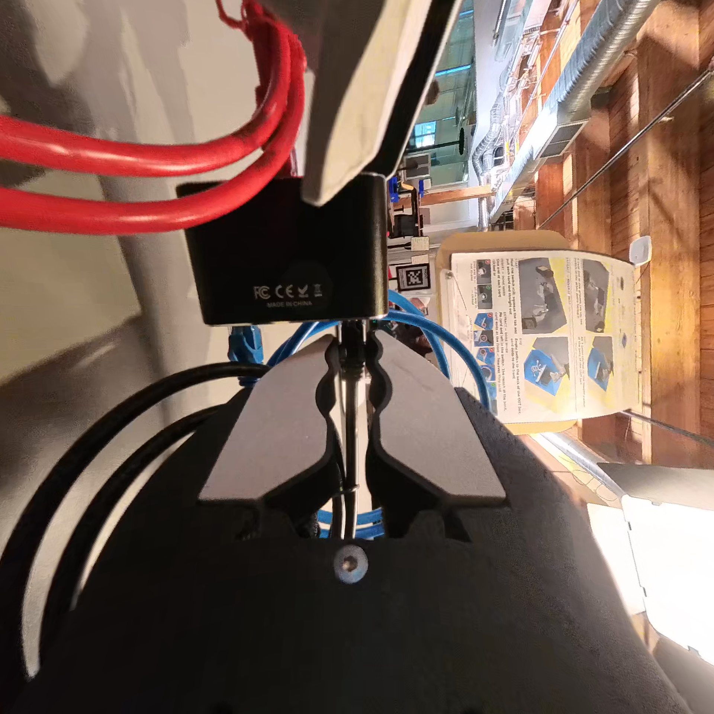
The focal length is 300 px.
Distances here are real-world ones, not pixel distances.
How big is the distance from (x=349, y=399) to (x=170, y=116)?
156mm

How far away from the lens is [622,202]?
3593 millimetres

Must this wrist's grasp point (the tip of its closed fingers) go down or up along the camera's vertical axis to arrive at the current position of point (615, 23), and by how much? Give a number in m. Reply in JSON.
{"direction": "up", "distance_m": 2.637}

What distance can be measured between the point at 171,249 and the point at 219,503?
0.403 ft

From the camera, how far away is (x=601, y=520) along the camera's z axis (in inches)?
21.40

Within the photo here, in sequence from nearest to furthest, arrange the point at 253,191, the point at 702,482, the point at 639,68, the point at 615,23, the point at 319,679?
the point at 319,679
the point at 253,191
the point at 702,482
the point at 615,23
the point at 639,68

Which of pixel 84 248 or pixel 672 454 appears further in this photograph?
pixel 672 454

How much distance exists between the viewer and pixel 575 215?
3.912 metres

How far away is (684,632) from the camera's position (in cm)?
45.1

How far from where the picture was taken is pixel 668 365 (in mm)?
2758

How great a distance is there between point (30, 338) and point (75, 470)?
4.1 cm

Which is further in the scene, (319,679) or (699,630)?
(699,630)

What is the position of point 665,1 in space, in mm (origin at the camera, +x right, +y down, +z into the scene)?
(2683, -3091, 2606)

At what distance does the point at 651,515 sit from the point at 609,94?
5458 millimetres

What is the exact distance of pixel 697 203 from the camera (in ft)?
8.694

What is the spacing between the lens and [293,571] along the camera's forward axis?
49mm

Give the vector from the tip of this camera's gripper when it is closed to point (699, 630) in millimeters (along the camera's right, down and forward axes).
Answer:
(496, 404, 288)

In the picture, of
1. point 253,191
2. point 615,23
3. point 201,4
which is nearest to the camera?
point 253,191

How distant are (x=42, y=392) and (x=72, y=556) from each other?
47mm

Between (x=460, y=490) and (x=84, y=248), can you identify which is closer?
(x=460, y=490)

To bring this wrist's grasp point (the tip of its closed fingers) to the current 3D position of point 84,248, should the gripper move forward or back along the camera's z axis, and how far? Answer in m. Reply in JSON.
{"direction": "back", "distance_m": 0.043}

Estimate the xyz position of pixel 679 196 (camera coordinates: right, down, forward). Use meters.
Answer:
(2.884, -1.429, 2.674)

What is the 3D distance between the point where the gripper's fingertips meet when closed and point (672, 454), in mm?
4046

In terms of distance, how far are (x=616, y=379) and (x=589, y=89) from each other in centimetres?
405.3

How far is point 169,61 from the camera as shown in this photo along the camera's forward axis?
0.141 m

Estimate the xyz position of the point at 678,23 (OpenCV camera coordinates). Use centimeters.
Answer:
(278.1, -288.4, 259.2)

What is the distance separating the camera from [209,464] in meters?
0.071
